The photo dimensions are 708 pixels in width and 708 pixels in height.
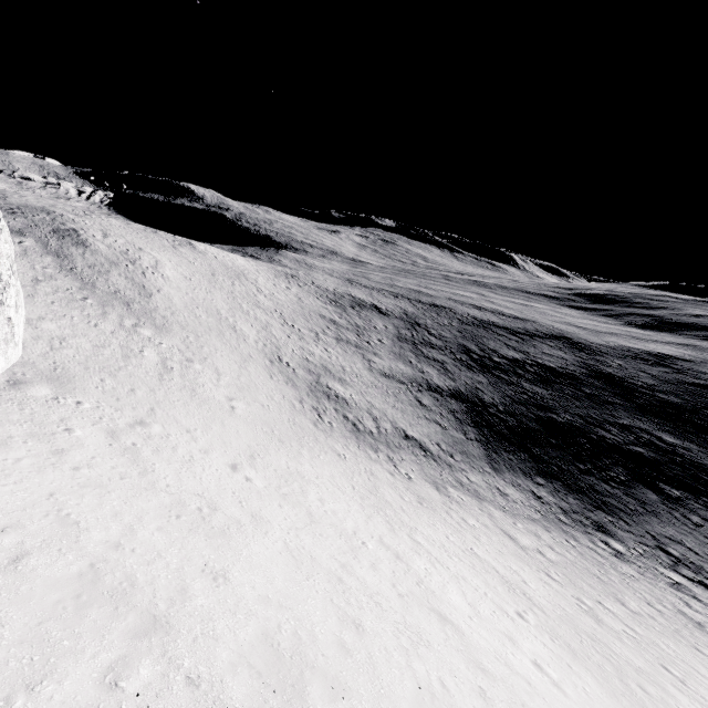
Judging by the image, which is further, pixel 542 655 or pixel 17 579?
pixel 542 655

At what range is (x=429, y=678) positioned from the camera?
9.45 m

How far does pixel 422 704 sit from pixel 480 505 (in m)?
22.6

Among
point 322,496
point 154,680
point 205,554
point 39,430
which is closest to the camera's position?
point 154,680

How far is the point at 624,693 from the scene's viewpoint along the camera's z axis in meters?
13.1

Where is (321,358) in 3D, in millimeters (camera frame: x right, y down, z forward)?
(-3863, 589, 41906)

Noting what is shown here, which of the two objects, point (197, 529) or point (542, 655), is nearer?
point (197, 529)

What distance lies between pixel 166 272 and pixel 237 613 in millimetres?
37951

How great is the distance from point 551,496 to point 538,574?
1413 cm

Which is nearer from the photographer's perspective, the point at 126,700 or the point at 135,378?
the point at 126,700

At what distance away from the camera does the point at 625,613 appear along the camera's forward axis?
66.4 feet

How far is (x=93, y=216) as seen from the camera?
4497 cm

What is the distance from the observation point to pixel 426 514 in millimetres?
24000

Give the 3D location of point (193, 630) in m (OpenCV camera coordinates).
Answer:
(-3.54, 6.06, 7.78)

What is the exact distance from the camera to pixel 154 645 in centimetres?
707

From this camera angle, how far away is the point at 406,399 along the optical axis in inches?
1646

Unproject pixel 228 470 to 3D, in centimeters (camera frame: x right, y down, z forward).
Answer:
(-602, 559, 1697)

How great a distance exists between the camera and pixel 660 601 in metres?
22.8

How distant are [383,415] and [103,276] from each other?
2889 cm

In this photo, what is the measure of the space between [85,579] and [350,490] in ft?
52.7

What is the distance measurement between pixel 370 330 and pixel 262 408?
3391 centimetres

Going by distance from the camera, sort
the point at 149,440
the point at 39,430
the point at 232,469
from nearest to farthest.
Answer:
the point at 39,430, the point at 149,440, the point at 232,469

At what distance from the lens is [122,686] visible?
611 cm
